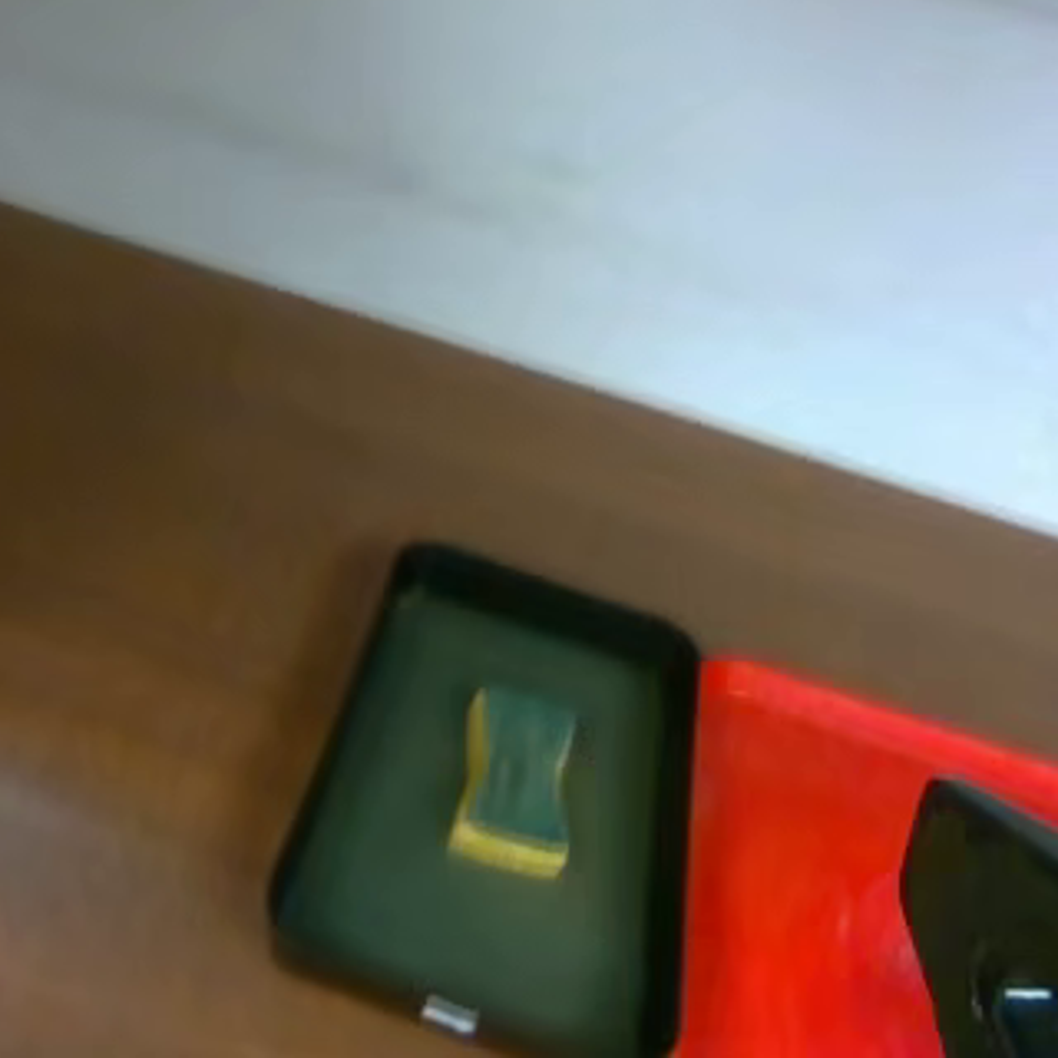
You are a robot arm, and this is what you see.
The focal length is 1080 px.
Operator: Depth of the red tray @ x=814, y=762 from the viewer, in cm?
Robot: approximately 63.0 centimeters
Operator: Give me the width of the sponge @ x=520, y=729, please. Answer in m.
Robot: approximately 0.048 meters
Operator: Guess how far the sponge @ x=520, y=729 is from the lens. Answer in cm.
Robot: approximately 57.0 centimeters
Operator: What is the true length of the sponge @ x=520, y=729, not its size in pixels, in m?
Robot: approximately 0.091 meters
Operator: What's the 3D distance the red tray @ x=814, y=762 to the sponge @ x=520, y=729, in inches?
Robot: approximately 7.6 inches
